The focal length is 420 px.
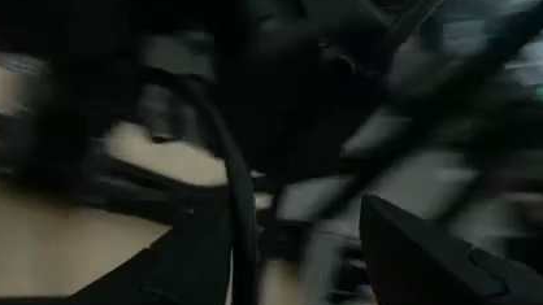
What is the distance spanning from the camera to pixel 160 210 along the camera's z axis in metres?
0.56

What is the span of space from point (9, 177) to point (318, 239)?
42.0 cm

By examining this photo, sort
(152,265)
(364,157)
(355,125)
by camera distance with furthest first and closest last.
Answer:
(364,157)
(355,125)
(152,265)

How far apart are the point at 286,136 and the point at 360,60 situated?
0.121 feet

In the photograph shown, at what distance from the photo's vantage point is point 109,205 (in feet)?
1.69

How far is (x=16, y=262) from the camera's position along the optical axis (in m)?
0.39

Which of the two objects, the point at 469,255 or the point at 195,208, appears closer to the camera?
the point at 469,255

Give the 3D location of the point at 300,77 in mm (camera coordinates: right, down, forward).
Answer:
(9, -25, 139)

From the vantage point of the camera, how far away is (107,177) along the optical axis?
0.51 metres

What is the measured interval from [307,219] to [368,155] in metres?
0.15

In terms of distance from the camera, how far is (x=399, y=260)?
8.3 centimetres

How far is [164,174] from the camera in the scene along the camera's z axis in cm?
58.8

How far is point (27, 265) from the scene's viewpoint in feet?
1.30

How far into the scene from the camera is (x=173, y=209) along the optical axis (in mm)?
568

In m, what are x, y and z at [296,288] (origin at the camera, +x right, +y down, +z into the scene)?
(0.038, 0.206, 0.641)

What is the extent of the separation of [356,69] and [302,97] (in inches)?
0.81

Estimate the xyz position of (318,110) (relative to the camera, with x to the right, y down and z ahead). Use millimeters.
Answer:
(16, -15, 149)

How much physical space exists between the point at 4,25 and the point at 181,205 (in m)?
0.45

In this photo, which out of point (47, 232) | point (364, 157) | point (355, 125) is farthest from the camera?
point (364, 157)

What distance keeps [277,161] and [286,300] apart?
0.50 m

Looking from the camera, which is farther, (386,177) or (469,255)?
(386,177)

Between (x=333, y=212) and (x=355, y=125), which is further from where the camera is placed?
(x=333, y=212)

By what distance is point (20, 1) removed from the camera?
0.460 ft
